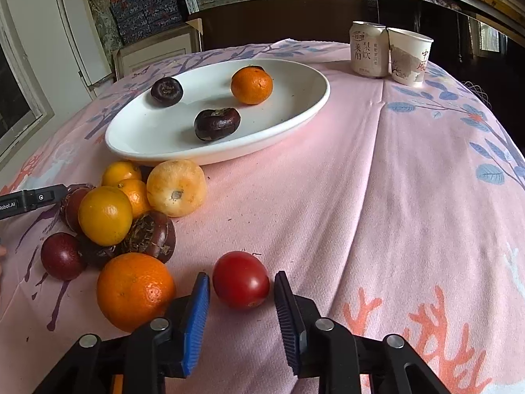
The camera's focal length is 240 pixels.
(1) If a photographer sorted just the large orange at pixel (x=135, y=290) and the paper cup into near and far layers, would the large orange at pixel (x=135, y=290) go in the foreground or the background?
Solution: The foreground.
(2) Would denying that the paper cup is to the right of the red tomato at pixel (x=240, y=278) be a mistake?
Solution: Yes.
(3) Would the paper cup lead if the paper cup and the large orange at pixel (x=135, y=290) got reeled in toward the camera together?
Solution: No.
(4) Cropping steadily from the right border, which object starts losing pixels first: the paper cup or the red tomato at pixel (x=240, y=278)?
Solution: The paper cup.
